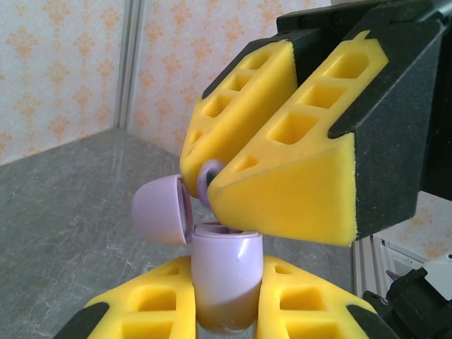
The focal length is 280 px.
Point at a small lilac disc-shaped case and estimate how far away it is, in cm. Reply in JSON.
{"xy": [162, 215], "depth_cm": 7.2}
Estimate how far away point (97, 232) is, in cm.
46.9
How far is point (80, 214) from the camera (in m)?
0.493
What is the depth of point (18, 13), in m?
0.489
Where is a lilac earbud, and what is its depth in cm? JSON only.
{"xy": [210, 169], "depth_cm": 8.6}
